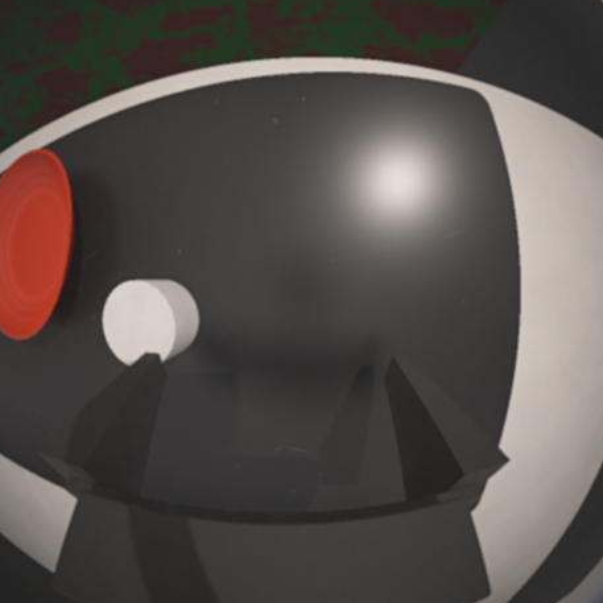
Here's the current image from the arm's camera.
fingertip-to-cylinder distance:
6.3 centimetres
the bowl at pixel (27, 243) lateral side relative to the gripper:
Left
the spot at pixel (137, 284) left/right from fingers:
Left 6.6 centimetres
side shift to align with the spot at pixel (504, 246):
Right 14.0 centimetres
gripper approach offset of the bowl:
6.9 centimetres
